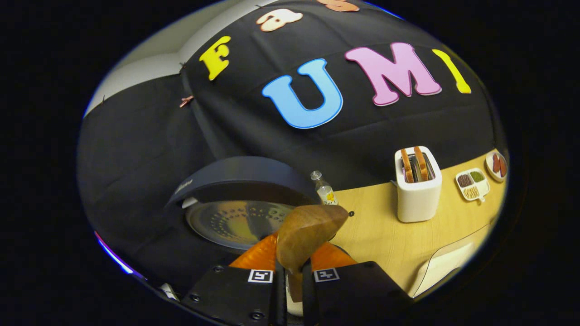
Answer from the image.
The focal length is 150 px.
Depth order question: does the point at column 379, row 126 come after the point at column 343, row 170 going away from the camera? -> No.
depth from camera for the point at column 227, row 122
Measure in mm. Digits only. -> 699
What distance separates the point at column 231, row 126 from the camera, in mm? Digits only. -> 708
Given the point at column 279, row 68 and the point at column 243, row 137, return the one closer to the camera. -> point at column 279, row 68
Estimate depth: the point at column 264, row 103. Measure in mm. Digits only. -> 638
